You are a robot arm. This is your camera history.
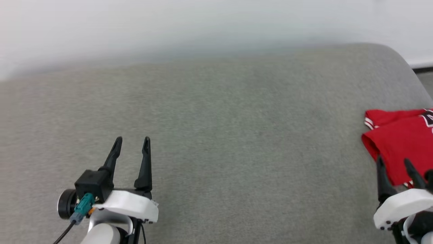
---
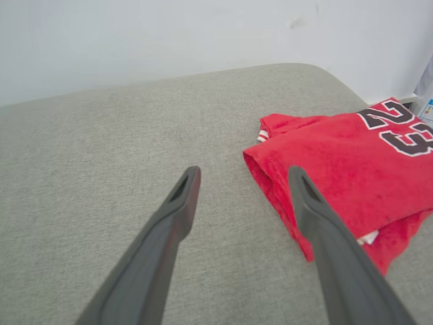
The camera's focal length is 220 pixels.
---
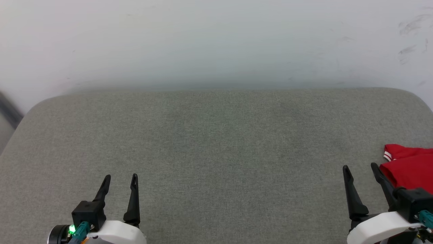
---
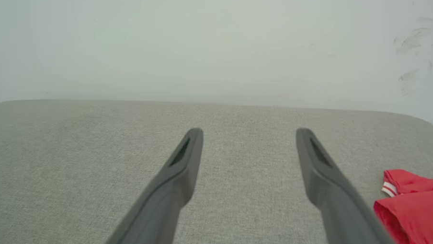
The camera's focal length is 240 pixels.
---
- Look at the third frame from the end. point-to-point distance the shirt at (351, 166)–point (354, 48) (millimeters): 616
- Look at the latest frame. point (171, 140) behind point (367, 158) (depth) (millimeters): 75
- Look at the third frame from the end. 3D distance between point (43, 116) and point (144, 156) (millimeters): 223
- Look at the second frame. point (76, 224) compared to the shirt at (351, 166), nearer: shirt at (351, 166)
